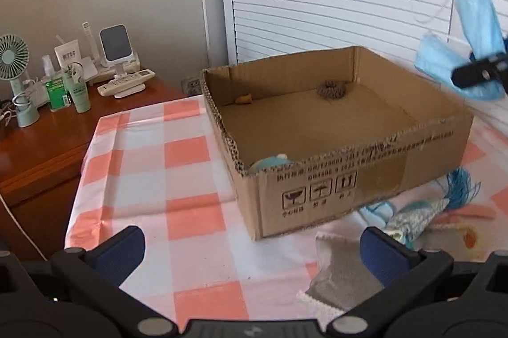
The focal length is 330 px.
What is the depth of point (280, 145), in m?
0.39
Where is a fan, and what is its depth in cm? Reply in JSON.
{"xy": [10, 64], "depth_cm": 56.7}
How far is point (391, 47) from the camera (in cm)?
62.0
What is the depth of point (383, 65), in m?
0.44
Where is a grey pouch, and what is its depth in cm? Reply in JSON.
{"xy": [339, 272], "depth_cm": 22.5}
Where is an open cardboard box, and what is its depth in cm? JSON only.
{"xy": [350, 177], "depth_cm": 27.5}
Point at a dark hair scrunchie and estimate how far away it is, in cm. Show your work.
Position in the image: (333, 89)
Opposite edges: (317, 89), (346, 91)
Size in pixels = √((346 - 317)² + (91 - 89)²) = 29 px
Real size ≈ 4.4 cm
Depth = focal length · real size / size in pixels = 330 · 4.4 / 29 = 50.1 cm
